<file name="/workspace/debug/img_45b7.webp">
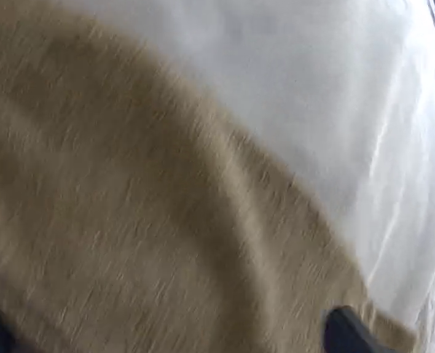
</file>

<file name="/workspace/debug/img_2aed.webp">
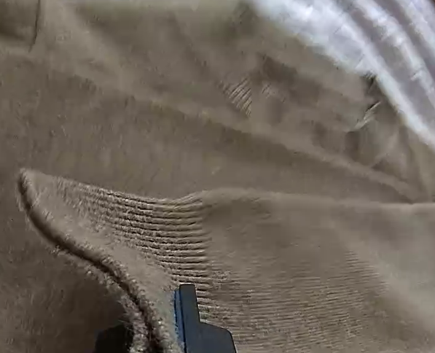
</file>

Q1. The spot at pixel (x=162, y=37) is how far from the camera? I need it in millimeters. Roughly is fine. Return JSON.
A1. {"result_mm": 161}

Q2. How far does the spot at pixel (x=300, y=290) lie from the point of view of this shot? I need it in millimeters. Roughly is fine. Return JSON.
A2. {"result_mm": 153}

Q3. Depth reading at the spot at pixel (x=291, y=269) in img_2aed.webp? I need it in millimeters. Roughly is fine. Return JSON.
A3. {"result_mm": 154}

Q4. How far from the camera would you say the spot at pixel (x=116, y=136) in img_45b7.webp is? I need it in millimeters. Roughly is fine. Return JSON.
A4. {"result_mm": 107}

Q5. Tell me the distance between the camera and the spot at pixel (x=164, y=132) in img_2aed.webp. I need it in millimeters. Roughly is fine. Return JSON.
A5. {"result_mm": 148}

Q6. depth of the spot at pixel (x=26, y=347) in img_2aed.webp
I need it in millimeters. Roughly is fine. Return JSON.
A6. {"result_mm": 97}

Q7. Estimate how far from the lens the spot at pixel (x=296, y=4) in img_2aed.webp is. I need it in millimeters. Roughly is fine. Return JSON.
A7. {"result_mm": 226}

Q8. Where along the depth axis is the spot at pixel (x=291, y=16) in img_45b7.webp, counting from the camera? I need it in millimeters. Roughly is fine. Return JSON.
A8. {"result_mm": 200}

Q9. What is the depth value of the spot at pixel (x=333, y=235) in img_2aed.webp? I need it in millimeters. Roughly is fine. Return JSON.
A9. {"result_mm": 178}

